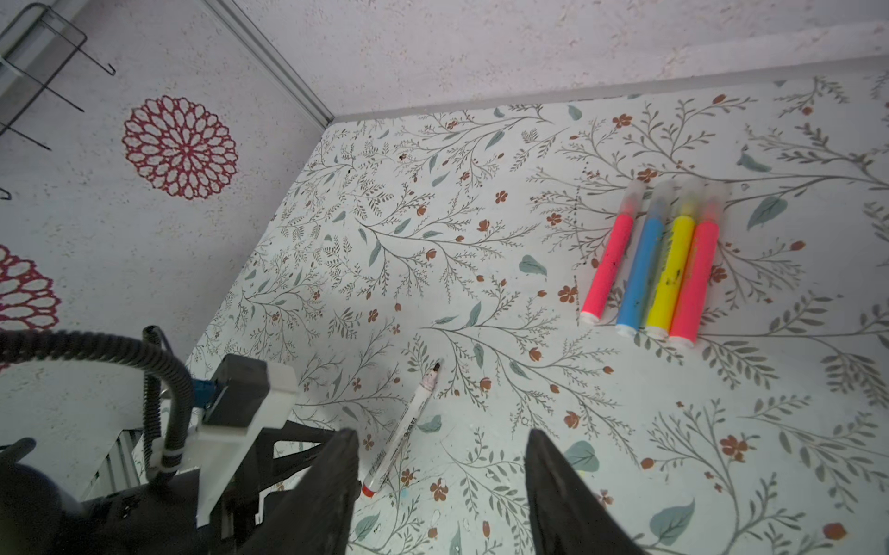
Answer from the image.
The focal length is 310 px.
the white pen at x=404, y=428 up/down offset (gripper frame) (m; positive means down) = 0.187
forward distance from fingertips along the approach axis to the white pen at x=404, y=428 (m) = 0.150
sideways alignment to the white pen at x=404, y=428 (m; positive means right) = -0.035
